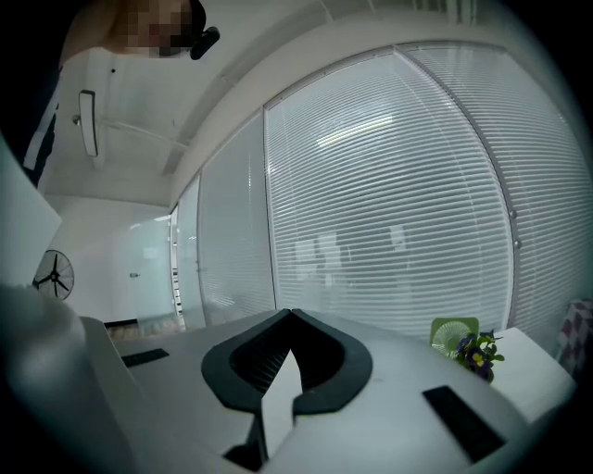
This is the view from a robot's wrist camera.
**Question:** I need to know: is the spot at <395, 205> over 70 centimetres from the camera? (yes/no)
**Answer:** No

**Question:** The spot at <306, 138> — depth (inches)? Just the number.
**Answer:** 25.8

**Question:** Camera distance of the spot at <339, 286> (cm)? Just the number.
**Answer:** 54.2

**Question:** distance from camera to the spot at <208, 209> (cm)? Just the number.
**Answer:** 115.1

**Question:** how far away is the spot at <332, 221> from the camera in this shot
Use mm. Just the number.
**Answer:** 574

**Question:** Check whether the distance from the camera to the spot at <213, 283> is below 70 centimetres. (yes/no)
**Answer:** No

